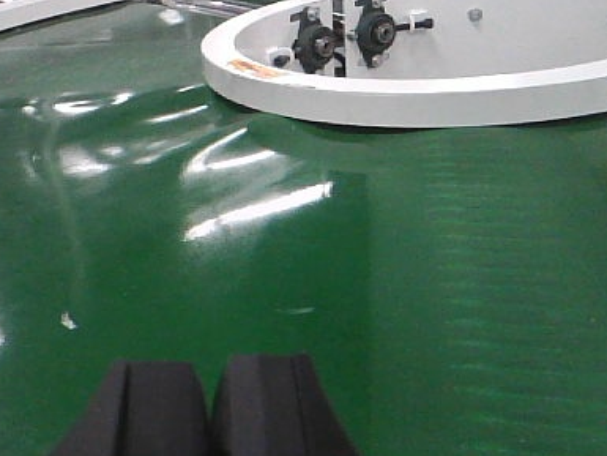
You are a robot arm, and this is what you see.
the spot at pixel (251, 81)/the spot at pixel (579, 242) farther from lens ... The spot at pixel (251, 81).
measured distance the spot at pixel (251, 81) to the spot at pixel (579, 242) ... 36.9 centimeters.
camera-nearest of the spot at pixel (213, 169) and the spot at pixel (290, 270) ... The spot at pixel (290, 270).
the spot at pixel (305, 262) camera distance ... 49.7 centimeters.
the spot at pixel (96, 376) vs the spot at pixel (126, 68) farther ... The spot at pixel (126, 68).
